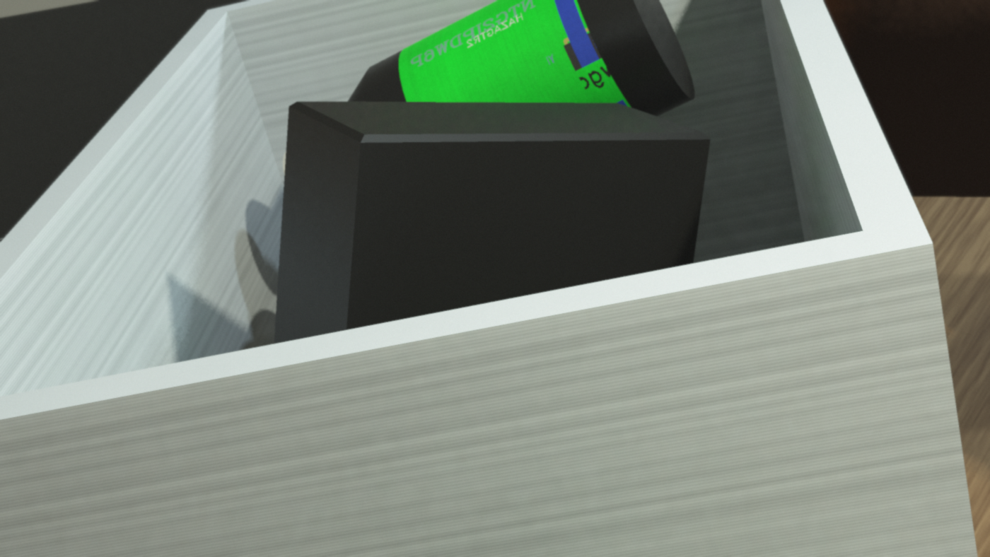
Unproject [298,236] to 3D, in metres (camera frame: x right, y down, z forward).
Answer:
(-0.046, -0.010, 0.365)

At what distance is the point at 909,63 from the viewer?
175.2 cm

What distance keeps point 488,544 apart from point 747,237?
30.6 cm

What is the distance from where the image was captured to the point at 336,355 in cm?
26.3

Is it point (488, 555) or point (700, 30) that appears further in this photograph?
point (700, 30)

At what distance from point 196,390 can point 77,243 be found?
13.1cm

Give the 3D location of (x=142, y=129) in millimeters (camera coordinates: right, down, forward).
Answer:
(-101, -43, 442)

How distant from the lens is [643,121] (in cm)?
38.6

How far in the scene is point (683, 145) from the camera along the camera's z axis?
375 millimetres

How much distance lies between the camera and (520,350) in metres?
0.26

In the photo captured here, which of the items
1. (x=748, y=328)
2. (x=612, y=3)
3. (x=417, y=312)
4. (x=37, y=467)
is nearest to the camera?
(x=748, y=328)

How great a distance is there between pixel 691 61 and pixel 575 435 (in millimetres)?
293

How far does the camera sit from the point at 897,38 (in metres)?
1.74

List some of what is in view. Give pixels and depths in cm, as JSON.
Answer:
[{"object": "block", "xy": [474, 205], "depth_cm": 35.1}]

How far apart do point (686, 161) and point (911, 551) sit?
13.3 cm

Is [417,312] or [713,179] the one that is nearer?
[417,312]

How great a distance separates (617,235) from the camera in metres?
0.37

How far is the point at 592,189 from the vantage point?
1.200 feet
